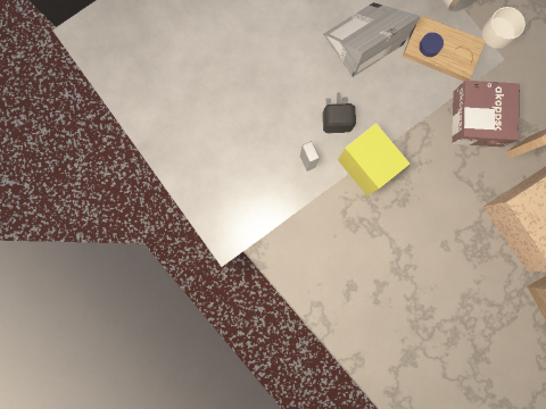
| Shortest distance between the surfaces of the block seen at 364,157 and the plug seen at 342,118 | 18 mm |
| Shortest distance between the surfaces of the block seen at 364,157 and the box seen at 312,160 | 30 mm |
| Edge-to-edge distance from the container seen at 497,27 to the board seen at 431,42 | 6 mm |
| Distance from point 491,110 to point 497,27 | 133 mm |
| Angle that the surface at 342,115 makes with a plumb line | 90 degrees |
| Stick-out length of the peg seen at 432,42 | 12 mm |
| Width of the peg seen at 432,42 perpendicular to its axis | 28 mm |
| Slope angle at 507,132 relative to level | 0 degrees |
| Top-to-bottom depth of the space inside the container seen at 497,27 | 24 mm |
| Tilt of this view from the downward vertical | 6 degrees |
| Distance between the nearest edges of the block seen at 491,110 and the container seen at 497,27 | 62 mm |
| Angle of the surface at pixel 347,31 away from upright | 43 degrees |
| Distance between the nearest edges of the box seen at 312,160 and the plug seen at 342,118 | 33 mm |
